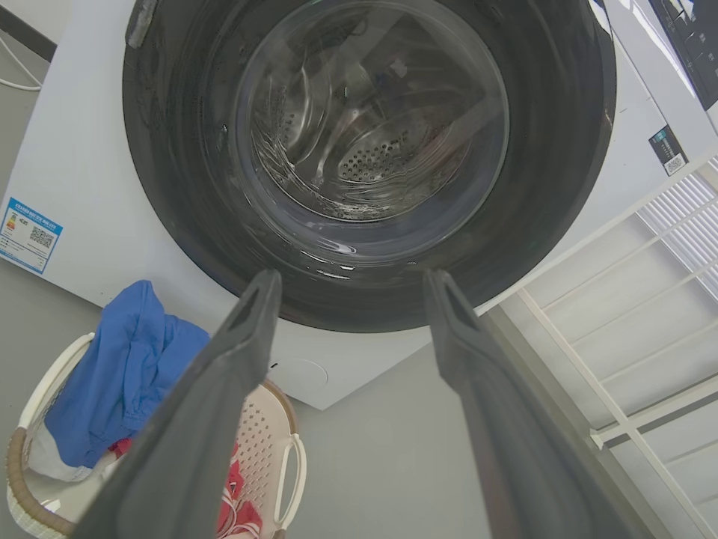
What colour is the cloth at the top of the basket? bright blue
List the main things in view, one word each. washer, basket, clothes, railing, gripper, floor
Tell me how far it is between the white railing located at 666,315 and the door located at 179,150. 203.6 cm.
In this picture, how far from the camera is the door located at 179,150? 38.4 cm.
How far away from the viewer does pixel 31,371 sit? 47.1 cm.
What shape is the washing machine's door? round
